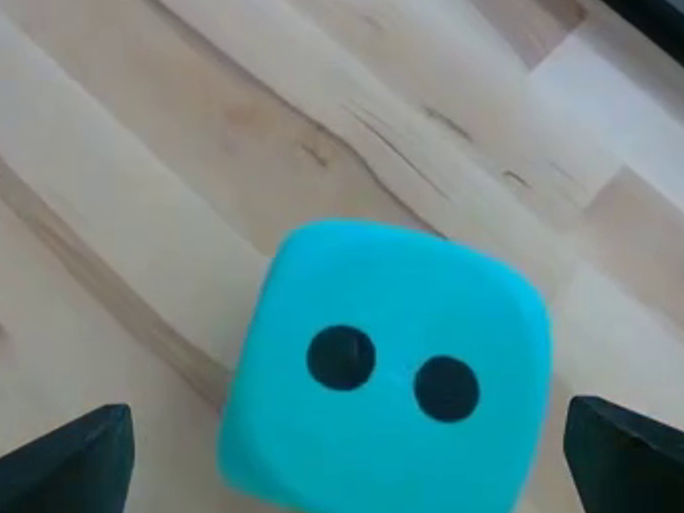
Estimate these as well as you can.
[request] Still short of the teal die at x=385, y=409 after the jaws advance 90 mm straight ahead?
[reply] nope
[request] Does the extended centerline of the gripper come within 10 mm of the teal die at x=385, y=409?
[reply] nope
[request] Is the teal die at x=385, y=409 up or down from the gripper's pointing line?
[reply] down
